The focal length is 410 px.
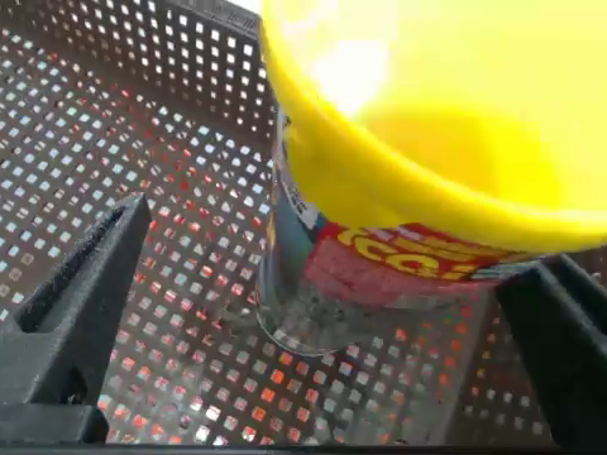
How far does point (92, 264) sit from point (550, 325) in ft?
0.34

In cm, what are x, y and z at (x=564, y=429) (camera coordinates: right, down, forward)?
(5.3, 4.1, 8.8)

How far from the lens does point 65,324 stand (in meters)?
0.08

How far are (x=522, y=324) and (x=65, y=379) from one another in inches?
4.00

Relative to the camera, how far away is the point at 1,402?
6.2cm

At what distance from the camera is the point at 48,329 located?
0.260 feet

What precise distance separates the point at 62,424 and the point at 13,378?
0.01 meters

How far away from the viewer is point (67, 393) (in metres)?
0.08

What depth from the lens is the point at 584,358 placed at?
3.24 inches

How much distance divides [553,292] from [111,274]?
0.10 meters

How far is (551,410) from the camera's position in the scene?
0.301 ft

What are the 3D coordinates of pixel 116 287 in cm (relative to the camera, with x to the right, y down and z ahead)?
(-4.6, 1.5, 10.1)

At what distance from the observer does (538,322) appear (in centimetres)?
9.8

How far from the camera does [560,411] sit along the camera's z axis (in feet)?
0.29
